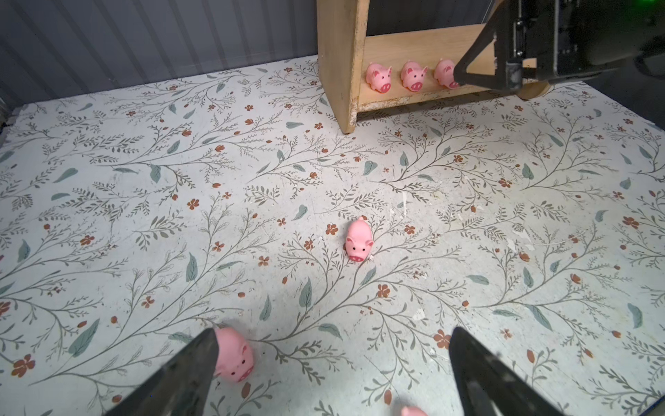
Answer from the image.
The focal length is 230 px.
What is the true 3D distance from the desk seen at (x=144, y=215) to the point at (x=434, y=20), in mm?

About 805 mm.

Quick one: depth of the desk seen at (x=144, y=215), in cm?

About 31.8 cm.

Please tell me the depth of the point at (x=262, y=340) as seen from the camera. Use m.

About 0.241 m.

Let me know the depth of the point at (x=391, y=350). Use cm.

About 23.9 cm.

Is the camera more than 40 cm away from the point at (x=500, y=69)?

No.

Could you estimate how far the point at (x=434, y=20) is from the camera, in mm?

About 650 mm.

